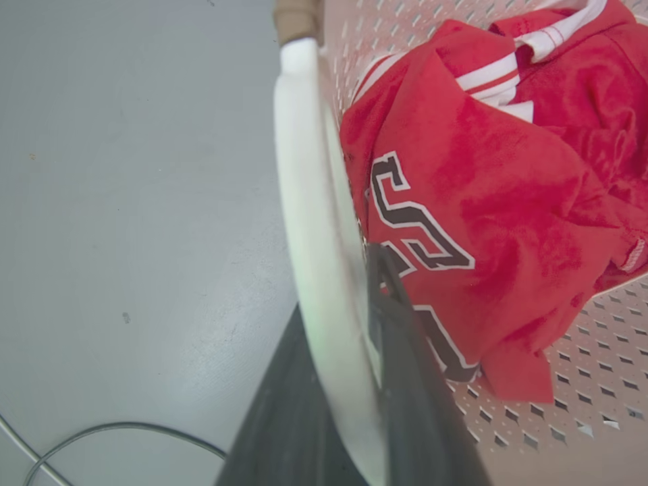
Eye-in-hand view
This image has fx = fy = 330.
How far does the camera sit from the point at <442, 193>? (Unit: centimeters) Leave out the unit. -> 17.3
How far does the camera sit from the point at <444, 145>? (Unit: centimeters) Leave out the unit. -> 17.2
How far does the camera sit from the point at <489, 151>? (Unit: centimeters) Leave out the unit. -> 16.7
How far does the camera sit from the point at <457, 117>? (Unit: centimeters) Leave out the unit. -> 17.2
